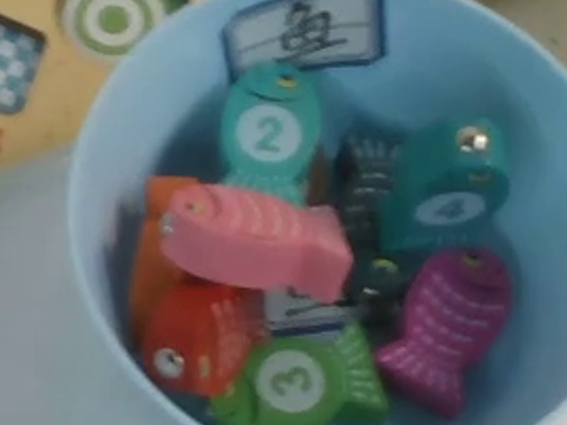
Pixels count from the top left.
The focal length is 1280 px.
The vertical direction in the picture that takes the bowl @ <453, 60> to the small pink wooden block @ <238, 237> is down.
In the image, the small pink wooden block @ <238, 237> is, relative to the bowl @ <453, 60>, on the left.
